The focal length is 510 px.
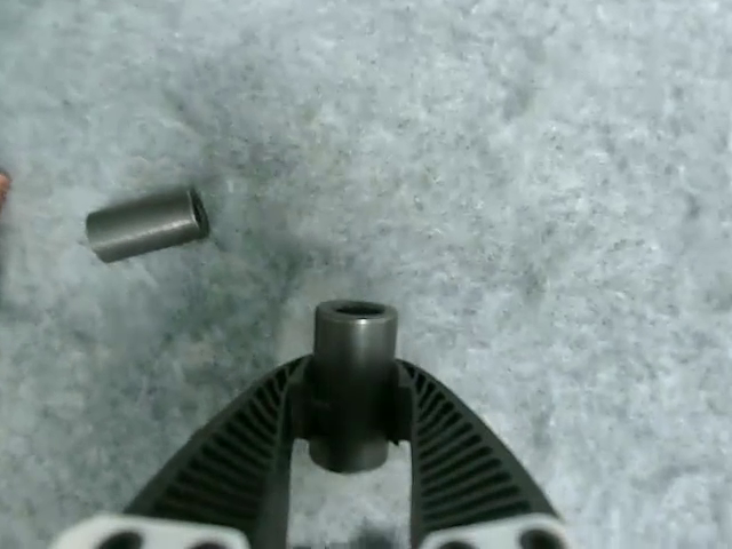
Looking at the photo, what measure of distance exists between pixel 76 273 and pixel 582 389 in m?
0.166

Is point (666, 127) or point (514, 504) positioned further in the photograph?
point (666, 127)

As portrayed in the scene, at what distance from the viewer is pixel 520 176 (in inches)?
7.14

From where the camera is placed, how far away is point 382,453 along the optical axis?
0.393 feet

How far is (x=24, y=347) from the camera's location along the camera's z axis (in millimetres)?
162

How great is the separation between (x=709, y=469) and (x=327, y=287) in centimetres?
12.6

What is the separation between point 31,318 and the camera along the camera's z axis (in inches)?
6.51

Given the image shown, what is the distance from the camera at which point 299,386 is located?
11.3cm

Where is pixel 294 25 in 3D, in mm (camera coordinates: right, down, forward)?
(-33, -98, 203)

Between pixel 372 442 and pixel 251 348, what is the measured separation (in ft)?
0.199

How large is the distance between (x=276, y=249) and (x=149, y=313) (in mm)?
45

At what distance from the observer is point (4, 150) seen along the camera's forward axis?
0.185 meters

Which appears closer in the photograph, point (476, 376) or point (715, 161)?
point (476, 376)

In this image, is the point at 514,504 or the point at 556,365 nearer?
the point at 514,504

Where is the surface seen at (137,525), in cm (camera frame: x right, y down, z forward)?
(-3.3, 3.5, 7.1)

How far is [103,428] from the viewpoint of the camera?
155 mm

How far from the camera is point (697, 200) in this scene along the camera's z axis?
0.179 m
